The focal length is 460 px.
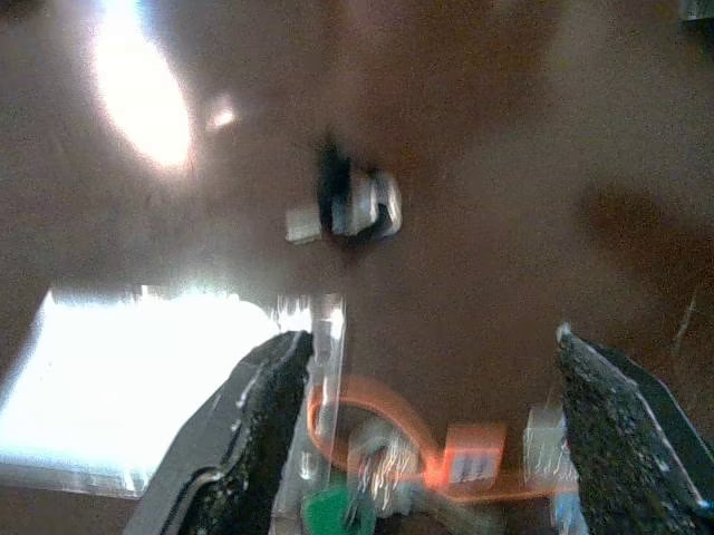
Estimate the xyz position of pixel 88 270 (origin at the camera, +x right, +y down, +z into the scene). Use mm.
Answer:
(-102, 2, 168)

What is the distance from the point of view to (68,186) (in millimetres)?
189

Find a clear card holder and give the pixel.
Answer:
[144,380]

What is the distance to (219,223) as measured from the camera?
0.18 m

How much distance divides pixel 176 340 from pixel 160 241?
4.3cm

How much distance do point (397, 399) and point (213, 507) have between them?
81 mm

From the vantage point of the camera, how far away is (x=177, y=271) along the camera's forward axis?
16.8cm

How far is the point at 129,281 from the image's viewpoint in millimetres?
166

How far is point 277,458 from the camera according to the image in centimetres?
8.8

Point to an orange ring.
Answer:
(373, 418)

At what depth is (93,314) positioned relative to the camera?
0.16m

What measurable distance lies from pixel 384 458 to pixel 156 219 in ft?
0.41

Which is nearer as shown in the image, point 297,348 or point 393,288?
point 297,348

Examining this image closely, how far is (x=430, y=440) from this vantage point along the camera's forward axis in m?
0.13

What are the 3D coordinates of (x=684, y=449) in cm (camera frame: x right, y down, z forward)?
(4.9, 2.8, 6.7)

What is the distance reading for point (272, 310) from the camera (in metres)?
0.16

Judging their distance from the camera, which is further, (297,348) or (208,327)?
(208,327)

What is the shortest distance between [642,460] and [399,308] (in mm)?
92
